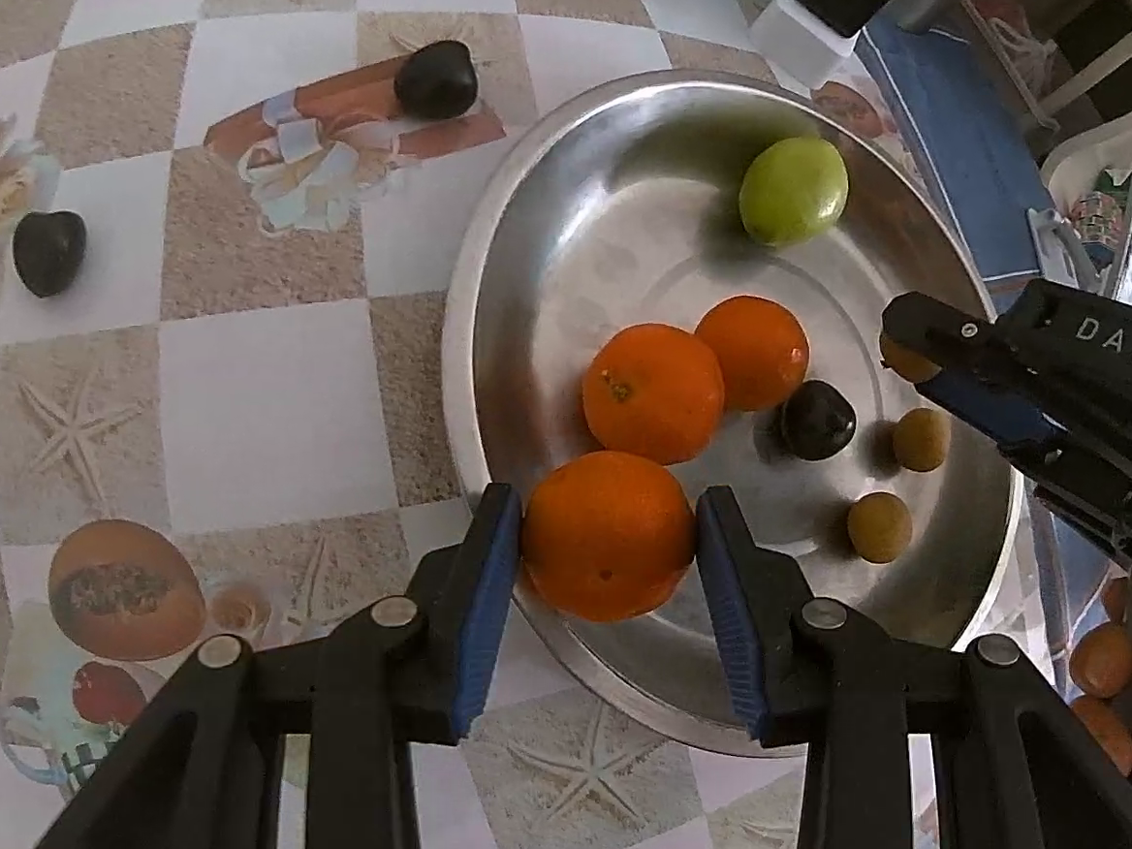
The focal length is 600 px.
The estimated width of the orange at column 610, row 524 is 1.4 inches.
Comparing how far the orange at column 610, row 524 and the dark fruit at column 814, row 424 are from the camera, the farther is the dark fruit.
